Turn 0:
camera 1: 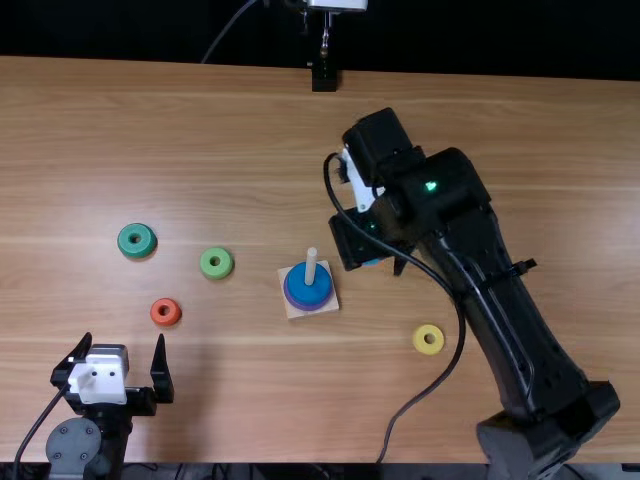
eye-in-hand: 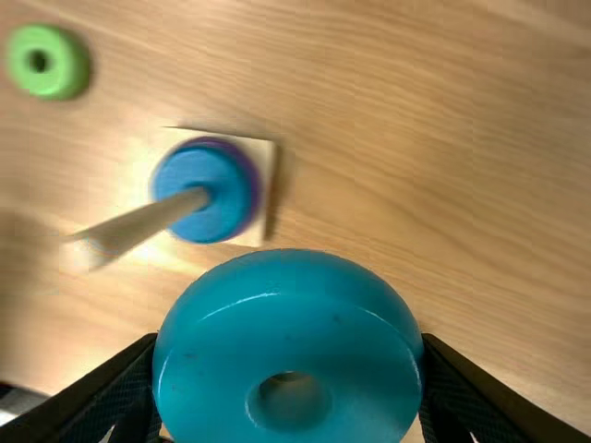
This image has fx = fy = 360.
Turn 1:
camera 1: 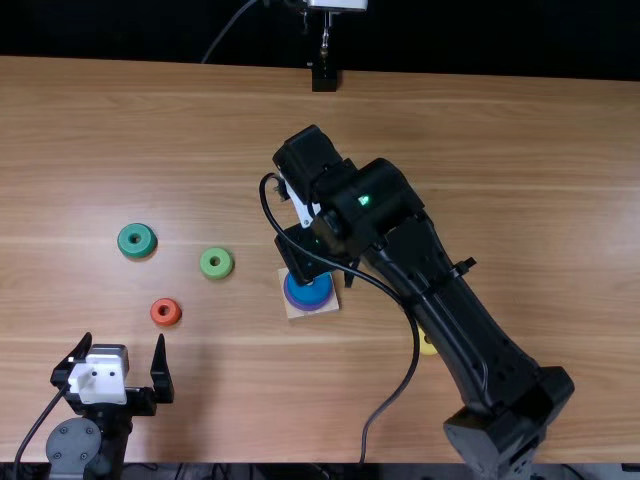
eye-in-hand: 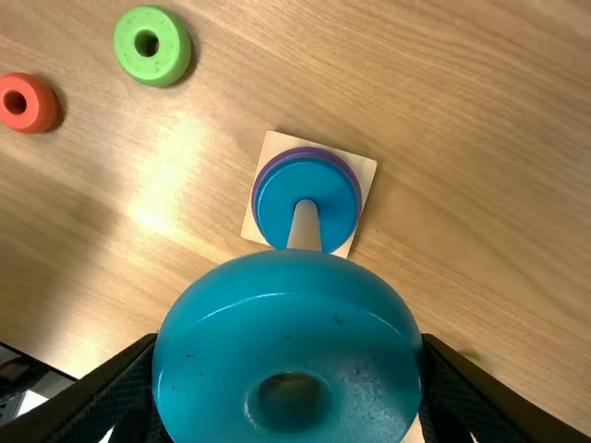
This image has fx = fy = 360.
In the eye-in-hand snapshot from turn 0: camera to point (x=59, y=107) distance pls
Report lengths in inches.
approximately 11.3 inches

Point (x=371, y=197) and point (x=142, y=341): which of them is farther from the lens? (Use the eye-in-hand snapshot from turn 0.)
point (x=371, y=197)

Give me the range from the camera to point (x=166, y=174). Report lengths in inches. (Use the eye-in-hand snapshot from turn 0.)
approximately 9.3 inches

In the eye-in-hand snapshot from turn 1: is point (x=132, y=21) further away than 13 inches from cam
nope

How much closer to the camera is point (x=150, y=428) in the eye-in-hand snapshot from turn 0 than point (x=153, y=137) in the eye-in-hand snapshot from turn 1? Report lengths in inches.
7.8 inches

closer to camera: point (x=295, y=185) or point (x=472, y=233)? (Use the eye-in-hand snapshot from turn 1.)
point (x=295, y=185)

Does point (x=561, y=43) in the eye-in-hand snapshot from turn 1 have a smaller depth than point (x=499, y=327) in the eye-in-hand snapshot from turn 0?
yep

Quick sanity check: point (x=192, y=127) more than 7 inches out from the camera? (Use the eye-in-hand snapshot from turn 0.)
yep

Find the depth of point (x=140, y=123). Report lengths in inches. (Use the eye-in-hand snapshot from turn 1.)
approximately 11.0 inches

